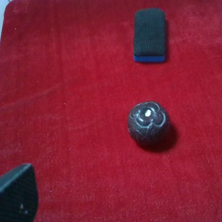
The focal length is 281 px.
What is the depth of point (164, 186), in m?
0.37
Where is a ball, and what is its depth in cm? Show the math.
Location: (149, 124)
Opposite edges: (128, 128), (169, 116)
Apparent span = sqrt((169 - 128)^2 + (128 - 116)^2) = 43 px
Physical span: about 5.6 cm
Depth = focal length * physical span / apparent span = 281 * 5.6 / 43 = 36.6 cm
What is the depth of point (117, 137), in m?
0.41
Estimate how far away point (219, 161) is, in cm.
38.2
